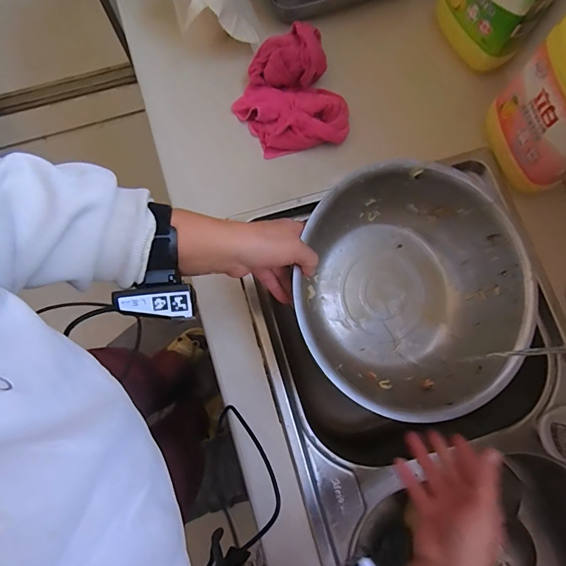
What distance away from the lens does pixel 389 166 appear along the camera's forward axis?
0.455m

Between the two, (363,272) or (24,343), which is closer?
(24,343)

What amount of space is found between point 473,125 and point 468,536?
58.4 centimetres

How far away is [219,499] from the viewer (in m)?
1.095

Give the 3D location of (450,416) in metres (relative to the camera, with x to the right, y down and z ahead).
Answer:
(0.181, 0.144, 0.428)

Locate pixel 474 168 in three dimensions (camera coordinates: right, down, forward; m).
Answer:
(0.272, -0.163, 0.564)

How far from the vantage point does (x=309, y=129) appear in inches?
21.89

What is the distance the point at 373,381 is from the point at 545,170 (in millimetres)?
342

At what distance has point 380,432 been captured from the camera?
63.3cm

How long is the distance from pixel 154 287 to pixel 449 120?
56.3 centimetres

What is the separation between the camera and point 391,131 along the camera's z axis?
26.54 inches

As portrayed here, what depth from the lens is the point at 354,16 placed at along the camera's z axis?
62.7 centimetres

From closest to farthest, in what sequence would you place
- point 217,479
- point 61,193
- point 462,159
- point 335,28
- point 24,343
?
point 24,343 → point 61,193 → point 462,159 → point 335,28 → point 217,479

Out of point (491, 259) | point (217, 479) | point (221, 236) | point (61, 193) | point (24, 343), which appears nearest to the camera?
point (24, 343)

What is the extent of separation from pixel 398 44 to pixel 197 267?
0.536 metres

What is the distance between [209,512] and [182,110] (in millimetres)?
1021

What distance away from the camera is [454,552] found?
1.081ft

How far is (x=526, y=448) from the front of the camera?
0.512 m

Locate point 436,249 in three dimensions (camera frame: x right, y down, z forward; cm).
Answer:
(21.2, -4.6, 54.8)

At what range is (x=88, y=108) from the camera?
4.500 ft

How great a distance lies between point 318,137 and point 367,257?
7.28 inches

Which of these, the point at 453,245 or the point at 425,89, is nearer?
the point at 453,245

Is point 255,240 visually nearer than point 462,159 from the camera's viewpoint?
Yes
